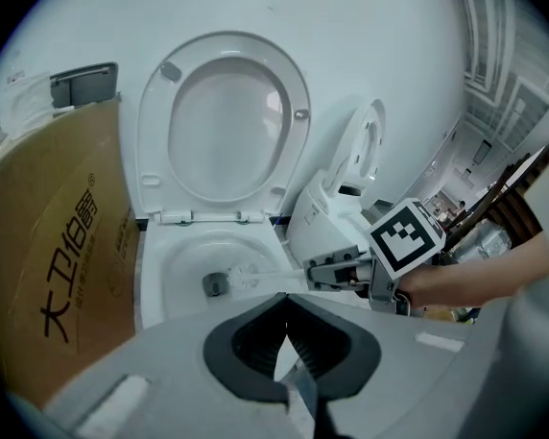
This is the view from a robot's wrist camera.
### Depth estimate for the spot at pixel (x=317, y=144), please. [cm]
approx. 70.5 cm

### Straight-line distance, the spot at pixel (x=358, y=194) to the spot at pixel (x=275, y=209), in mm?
approx. 682 mm

